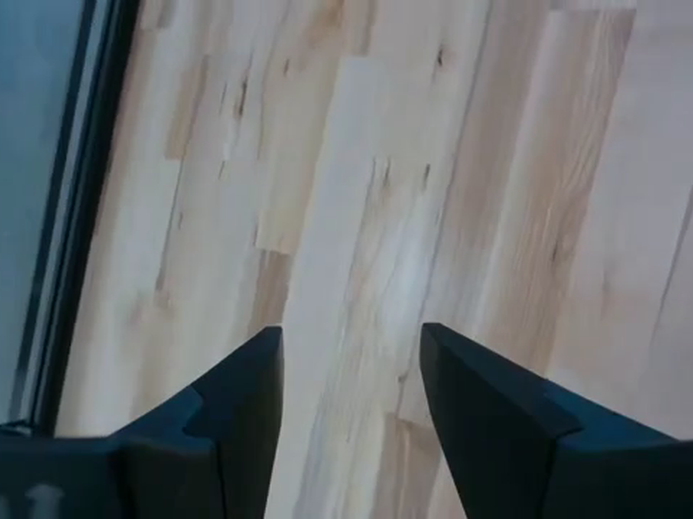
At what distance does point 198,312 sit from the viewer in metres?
0.374

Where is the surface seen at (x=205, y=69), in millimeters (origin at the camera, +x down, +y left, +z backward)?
(-162, 120, -389)

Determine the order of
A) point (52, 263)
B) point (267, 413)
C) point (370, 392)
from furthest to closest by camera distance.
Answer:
point (52, 263) → point (370, 392) → point (267, 413)

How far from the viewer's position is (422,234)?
1.006 feet

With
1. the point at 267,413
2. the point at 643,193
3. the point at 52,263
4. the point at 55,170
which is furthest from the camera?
the point at 55,170

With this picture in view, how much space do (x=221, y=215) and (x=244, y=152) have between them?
0.054 metres

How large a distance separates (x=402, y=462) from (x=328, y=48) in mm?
292

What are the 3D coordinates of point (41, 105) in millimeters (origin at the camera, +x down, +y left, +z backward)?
(-637, 1262, -1821)

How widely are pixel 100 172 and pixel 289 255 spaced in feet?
0.734

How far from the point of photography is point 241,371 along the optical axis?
78 mm

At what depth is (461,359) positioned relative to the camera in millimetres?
86

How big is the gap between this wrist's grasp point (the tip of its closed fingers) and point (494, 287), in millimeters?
198

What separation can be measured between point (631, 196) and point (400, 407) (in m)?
0.180

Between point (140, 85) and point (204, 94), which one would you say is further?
point (140, 85)

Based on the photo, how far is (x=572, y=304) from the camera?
10.67 inches

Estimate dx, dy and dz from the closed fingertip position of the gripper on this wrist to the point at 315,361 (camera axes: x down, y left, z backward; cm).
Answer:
(5.2, 2.3, -22.0)

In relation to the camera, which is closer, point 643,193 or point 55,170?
point 643,193

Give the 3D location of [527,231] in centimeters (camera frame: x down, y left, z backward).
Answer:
(-1.6, -10.5, -28.3)

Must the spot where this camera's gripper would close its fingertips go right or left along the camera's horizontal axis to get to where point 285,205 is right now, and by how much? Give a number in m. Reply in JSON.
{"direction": "left", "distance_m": 0.047}

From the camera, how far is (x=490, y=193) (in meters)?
0.292

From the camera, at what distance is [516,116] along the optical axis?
0.290 m

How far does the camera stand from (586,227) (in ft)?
0.889

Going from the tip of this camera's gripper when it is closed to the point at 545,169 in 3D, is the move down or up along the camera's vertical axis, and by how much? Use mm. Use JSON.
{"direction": "up", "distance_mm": 73}

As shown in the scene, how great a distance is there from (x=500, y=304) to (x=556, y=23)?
16.8cm

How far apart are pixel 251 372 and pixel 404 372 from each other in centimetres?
24.0

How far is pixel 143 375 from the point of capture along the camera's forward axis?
1.292 ft
